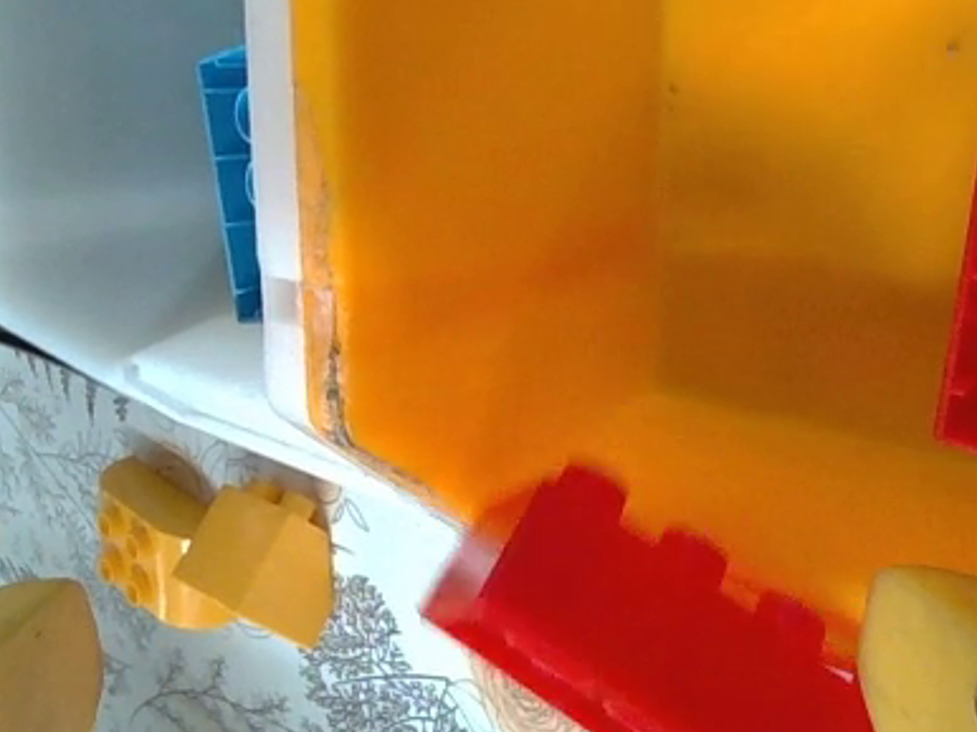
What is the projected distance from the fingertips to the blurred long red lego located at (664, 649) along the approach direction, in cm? Roughly 2.3 centimetres ahead of the tips.
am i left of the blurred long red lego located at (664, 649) yes
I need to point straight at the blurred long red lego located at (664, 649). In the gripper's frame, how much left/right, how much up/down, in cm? Move 2.4 centimetres right and 2.9 centimetres down.
